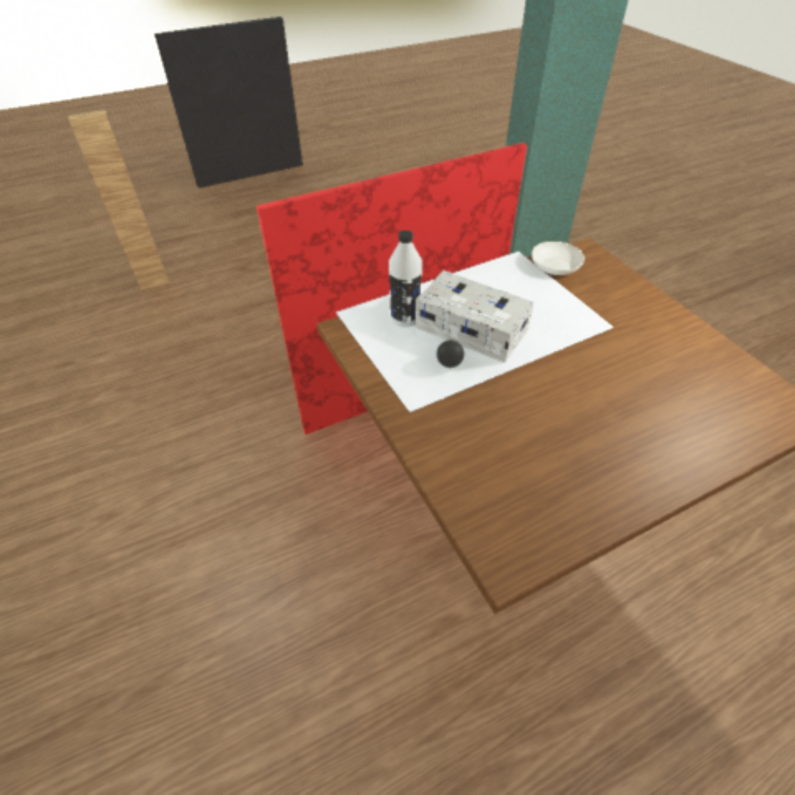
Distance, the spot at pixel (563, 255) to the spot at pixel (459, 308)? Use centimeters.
about 43.0 cm
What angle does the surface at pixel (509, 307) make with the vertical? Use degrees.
about 90 deg
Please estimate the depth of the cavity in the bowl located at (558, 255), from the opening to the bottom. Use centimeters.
about 3.0 cm
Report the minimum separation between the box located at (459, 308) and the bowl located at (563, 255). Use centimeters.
about 20.1 cm
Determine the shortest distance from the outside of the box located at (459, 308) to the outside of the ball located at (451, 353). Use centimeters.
about 3.4 cm
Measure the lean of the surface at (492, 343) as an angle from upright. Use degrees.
about 0 deg
